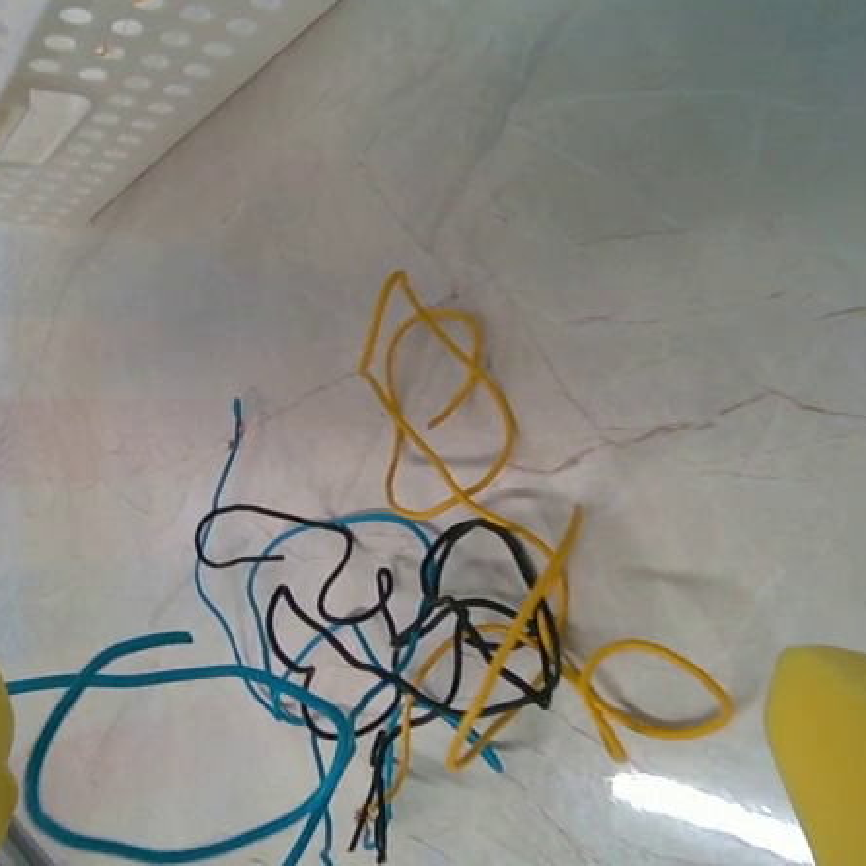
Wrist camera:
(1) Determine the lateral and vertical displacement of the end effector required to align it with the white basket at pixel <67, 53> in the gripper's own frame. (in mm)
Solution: left 92 mm, then up 66 mm
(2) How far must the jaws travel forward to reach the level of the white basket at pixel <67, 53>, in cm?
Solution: about 17.7 cm
